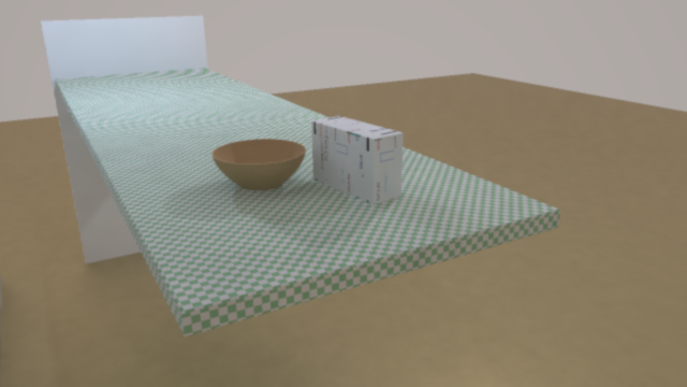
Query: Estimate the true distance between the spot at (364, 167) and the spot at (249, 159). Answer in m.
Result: 0.234
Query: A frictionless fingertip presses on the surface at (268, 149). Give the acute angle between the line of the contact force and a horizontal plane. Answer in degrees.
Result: 28
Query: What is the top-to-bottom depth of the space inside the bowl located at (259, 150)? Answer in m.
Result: 0.047
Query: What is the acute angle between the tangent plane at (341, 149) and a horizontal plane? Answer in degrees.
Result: 90
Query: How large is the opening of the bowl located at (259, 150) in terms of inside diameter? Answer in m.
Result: 0.143
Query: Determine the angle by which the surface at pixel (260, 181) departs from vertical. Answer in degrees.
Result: 41
